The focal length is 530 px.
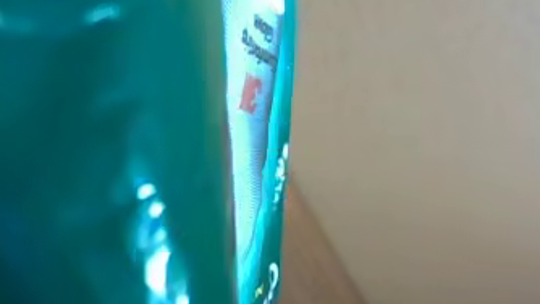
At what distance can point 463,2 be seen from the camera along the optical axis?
0.723ft

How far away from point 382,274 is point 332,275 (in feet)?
0.16

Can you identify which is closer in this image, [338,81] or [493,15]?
[493,15]

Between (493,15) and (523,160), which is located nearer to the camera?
(493,15)

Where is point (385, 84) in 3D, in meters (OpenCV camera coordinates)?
(0.057, -0.034, 0.271)

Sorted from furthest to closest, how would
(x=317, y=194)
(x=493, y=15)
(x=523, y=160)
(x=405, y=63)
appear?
(x=317, y=194)
(x=523, y=160)
(x=405, y=63)
(x=493, y=15)

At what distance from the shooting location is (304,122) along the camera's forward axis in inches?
12.37

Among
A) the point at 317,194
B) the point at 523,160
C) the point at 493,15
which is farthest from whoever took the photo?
the point at 317,194

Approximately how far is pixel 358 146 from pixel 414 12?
0.358 feet

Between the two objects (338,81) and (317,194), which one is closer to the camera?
(338,81)

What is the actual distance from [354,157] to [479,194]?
0.260 feet

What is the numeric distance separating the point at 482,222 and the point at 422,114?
0.12m

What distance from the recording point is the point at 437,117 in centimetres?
28.4

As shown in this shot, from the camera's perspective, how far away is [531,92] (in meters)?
0.26

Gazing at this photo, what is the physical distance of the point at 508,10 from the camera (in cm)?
22.0

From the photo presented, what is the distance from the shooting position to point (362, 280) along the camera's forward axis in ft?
1.66

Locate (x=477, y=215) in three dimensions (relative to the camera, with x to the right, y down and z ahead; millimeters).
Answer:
(134, 42, 360)

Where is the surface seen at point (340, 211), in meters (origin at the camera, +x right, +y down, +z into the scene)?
(0.051, 0.044, 0.399)

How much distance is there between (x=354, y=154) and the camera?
0.33 m

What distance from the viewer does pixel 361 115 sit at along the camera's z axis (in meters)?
0.30

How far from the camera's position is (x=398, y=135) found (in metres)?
0.30

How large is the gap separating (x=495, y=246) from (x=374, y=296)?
0.17 m

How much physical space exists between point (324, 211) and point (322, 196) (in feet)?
0.08
